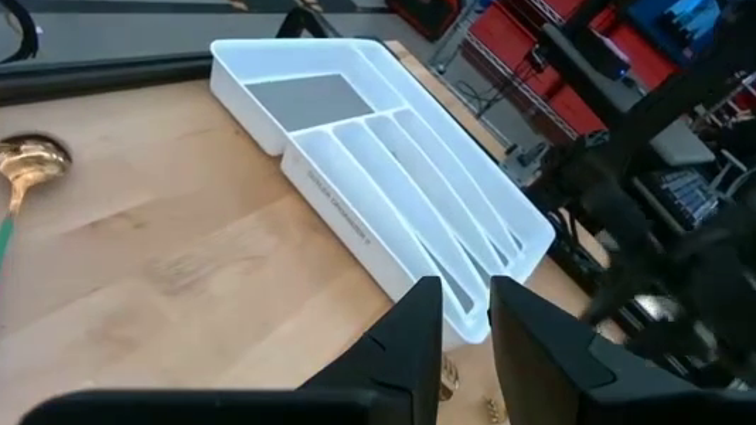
Measured left/right from the fingertips, the tray at [391, 172] sits 47mm to the left.
Looking down the gripper's axis, the fingertips are behind the tray at [391, 172] by 401mm.
